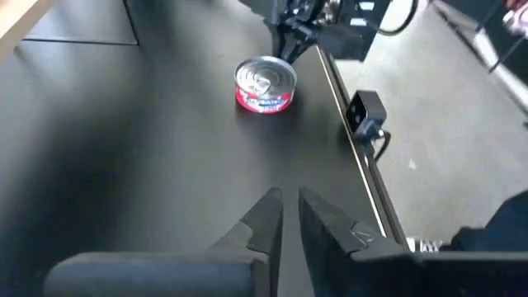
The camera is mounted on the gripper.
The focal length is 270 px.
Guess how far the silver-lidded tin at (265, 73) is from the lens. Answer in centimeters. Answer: 36.7 cm
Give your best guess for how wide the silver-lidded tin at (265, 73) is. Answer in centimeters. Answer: 8.0 cm
